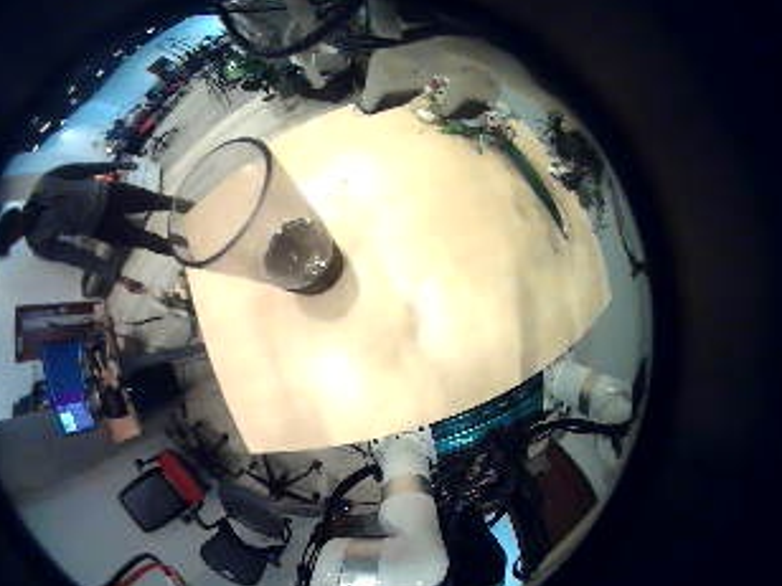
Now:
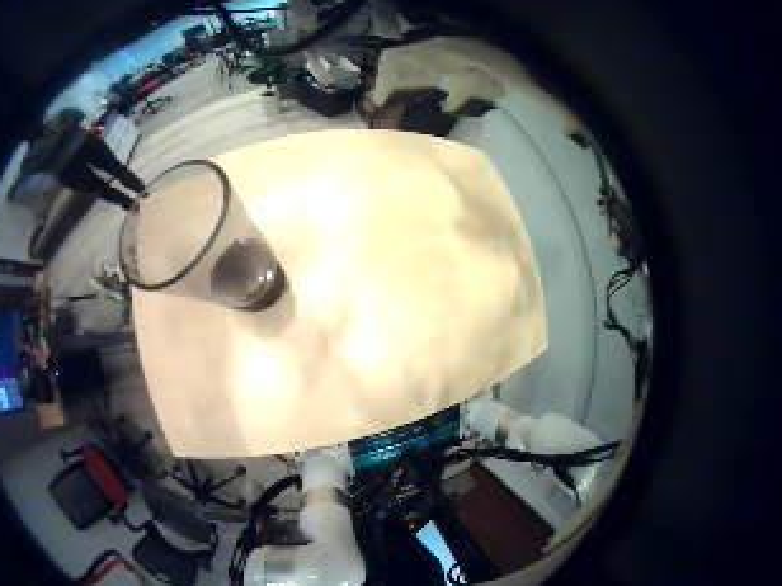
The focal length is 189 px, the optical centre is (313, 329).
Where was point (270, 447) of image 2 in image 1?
[353, 435]
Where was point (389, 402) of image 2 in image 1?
[473, 374]
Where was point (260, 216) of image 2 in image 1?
[304, 203]
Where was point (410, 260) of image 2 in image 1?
[468, 214]
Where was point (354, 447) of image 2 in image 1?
[436, 430]
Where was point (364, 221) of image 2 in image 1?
[410, 184]
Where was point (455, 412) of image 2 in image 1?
[539, 381]
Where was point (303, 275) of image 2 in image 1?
[361, 255]
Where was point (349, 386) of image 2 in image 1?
[428, 362]
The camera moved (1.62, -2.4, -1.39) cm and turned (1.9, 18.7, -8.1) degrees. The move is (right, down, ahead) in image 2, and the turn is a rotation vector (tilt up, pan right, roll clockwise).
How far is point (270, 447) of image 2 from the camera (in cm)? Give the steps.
In image 1: (353, 435)
Lens distortion: too large to triangulate
Estimated depth ≈ 37.3 cm
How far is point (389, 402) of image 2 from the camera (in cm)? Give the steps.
In image 1: (473, 374)
Lens distortion: too large to triangulate
Estimated depth ≈ 37.0 cm
